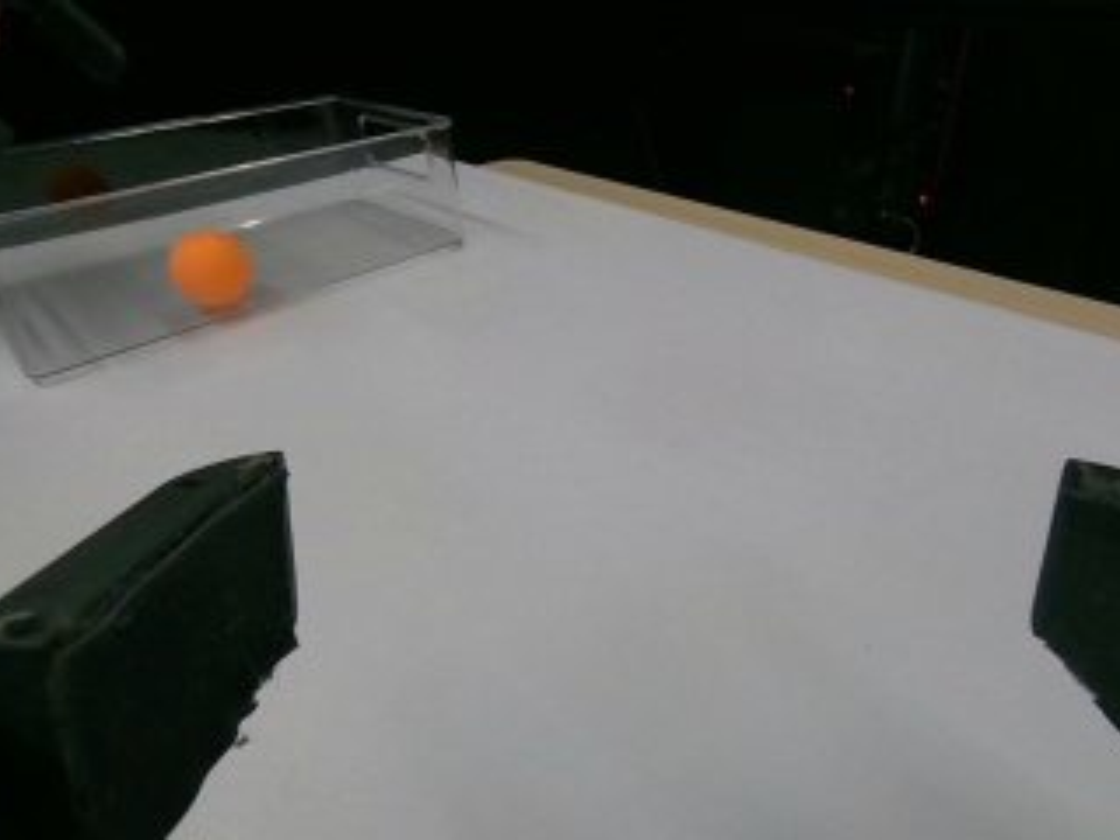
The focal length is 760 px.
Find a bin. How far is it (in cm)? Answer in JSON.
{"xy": [372, 159], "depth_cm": 43.0}
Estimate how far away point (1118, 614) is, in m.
0.079
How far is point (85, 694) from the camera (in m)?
0.056
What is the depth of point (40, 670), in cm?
5.4
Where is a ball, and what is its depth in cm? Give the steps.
Location: (211, 267)
Endpoints: (198, 233), (223, 310)
Size in pixels = √((223 − 198)² + (310 − 233)²) = 81 px
Actual size ≈ 4.3 cm
Depth = focal length × actual size ÷ size in pixels = 760 × 4.3 ÷ 81 = 40.3 cm
